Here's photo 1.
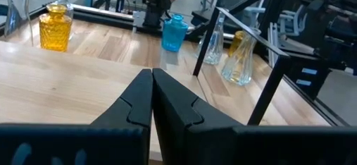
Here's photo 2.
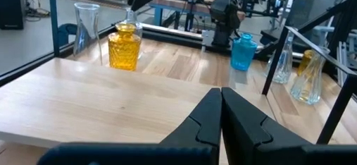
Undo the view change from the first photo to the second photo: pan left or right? Right
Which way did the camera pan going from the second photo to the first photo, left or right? Right
